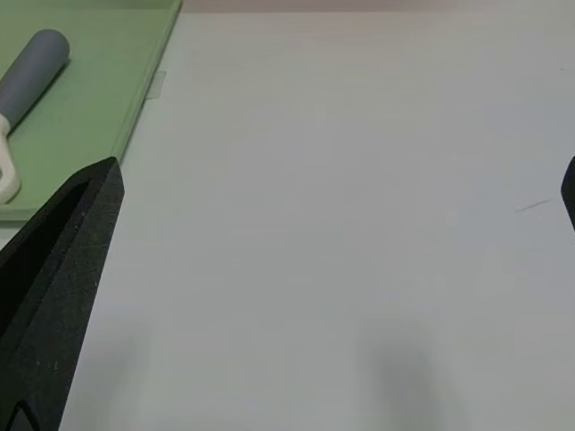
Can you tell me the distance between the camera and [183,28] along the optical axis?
400 millimetres

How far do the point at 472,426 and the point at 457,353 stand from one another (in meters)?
0.03

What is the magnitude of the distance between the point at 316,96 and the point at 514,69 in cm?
12.7

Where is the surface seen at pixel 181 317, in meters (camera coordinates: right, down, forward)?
(-0.041, 0.039, 0.225)

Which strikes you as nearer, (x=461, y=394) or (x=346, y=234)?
(x=461, y=394)

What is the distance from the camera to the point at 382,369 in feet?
0.68

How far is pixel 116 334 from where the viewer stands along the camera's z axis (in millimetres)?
220

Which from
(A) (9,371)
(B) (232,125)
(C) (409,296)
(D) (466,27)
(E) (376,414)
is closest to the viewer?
(A) (9,371)

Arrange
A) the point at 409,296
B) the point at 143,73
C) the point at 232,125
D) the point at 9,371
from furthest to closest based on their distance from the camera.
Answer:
the point at 143,73 > the point at 232,125 > the point at 409,296 > the point at 9,371

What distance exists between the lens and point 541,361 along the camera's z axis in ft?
0.68

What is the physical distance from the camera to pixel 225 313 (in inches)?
8.91

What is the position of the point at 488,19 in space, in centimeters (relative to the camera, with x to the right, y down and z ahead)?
(14.2, -13.9, 40.4)

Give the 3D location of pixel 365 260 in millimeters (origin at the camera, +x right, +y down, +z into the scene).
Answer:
(33, 19, 245)

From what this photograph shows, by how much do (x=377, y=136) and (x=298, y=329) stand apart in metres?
0.13

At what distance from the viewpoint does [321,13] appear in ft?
1.35

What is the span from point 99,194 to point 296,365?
0.13 m

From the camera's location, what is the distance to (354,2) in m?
0.43

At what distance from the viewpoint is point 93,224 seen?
0.10 metres

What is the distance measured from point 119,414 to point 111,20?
0.30m

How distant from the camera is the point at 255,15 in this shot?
0.41 m

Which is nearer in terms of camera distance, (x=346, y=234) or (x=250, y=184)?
(x=346, y=234)

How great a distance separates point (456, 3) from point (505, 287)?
26.8cm

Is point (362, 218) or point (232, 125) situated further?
point (232, 125)
